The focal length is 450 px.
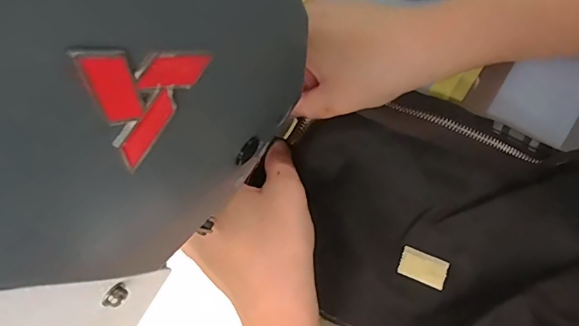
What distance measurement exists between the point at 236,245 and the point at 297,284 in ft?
0.130

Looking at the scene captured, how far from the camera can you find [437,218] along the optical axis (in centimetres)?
28.6

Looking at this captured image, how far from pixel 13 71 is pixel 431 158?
23.9cm

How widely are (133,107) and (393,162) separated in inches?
8.02

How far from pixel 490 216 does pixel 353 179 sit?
3.72 inches

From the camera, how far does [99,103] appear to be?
0.362 ft

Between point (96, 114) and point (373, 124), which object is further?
point (373, 124)

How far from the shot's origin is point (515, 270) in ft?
0.882

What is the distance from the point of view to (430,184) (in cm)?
28.6

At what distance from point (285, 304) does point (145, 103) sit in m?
0.157

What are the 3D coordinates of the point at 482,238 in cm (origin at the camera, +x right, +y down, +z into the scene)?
(12.7, 5.0, 27.8)

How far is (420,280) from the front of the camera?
11.09 inches

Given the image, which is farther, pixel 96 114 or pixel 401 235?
pixel 401 235

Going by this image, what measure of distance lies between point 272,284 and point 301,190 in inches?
2.35

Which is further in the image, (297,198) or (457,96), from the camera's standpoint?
(457,96)

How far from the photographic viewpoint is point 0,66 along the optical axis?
0.302ft

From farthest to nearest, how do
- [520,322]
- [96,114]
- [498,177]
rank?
1. [498,177]
2. [520,322]
3. [96,114]

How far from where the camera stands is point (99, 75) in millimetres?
106

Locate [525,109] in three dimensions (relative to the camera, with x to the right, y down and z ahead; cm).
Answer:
(16.7, -3.8, 29.1)

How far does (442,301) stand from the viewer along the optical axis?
0.907ft

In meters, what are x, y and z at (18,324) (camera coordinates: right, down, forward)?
(-0.074, 0.045, 0.146)

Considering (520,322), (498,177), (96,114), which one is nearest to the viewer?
(96,114)

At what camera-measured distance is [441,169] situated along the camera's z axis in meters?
0.284
